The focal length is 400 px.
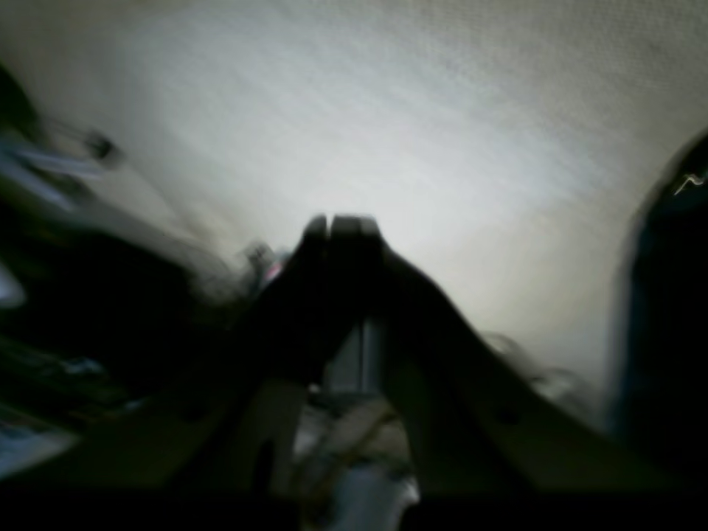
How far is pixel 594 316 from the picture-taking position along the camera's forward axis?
1040 mm

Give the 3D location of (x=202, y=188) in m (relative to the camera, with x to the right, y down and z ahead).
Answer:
(-0.447, -0.227, 1.192)

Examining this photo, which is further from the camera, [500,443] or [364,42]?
[364,42]

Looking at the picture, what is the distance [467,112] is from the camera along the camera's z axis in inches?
27.86

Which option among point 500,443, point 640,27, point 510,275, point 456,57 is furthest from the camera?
point 510,275

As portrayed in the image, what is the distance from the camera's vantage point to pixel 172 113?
98.0 centimetres

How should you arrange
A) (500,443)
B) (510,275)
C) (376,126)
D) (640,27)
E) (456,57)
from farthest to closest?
(510,275), (376,126), (456,57), (640,27), (500,443)

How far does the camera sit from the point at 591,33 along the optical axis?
54.3cm

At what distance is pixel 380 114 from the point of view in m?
0.774

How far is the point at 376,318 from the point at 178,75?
0.970m

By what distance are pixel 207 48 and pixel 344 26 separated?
303mm

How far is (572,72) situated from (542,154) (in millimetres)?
157

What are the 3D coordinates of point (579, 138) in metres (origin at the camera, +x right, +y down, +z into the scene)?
(0.376, -0.213, 0.674)

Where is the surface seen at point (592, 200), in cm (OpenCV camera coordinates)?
(45.3, -12.3, 76.7)

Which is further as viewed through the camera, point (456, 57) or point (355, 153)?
point (355, 153)

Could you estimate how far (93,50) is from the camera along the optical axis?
35.54 inches

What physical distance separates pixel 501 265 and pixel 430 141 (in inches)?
15.39

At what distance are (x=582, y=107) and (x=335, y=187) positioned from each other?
0.539 m

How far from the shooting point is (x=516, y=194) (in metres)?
0.814

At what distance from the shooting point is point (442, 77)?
67.0 cm

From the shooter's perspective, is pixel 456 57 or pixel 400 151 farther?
pixel 400 151

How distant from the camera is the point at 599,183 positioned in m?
0.729

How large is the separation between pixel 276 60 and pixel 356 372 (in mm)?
800
